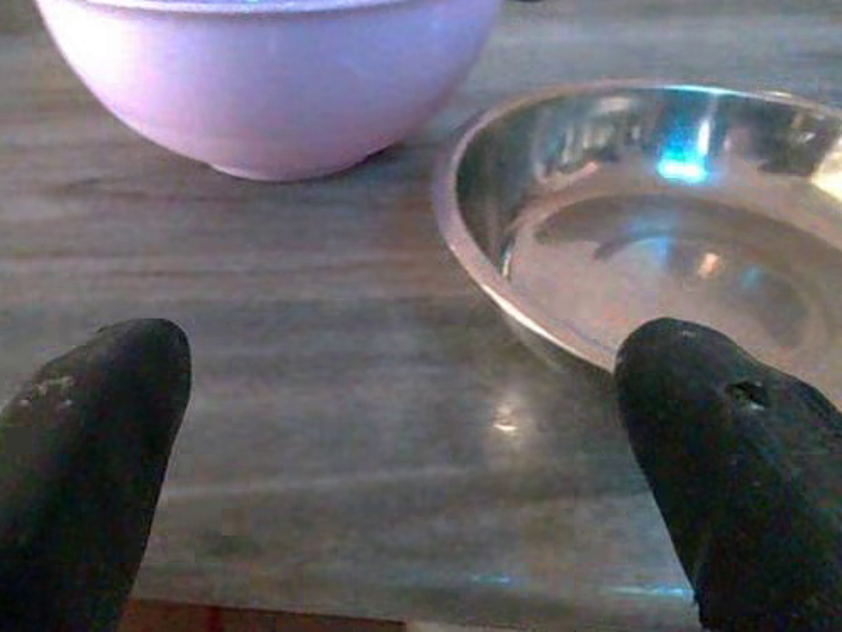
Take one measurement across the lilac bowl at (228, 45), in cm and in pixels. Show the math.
Real size: about 11.2 cm
Edges: (56, 45), (481, 45)
Apparent size = 481 - 56 = 425 px
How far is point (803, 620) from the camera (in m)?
0.06
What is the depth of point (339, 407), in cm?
14.3
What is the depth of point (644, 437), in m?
0.09
